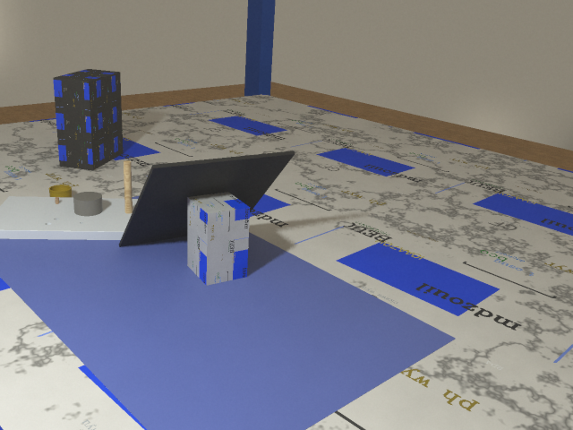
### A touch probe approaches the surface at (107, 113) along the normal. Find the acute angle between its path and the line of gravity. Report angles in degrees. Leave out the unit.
90

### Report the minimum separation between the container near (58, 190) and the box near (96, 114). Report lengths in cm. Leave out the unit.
11.7

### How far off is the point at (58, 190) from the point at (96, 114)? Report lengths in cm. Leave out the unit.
16.2

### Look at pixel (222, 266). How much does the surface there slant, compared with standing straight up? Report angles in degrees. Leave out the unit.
0

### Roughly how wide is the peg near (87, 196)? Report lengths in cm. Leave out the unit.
3.6

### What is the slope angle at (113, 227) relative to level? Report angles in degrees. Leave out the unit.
2

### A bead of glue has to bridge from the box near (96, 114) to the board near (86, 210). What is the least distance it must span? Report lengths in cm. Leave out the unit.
15.9

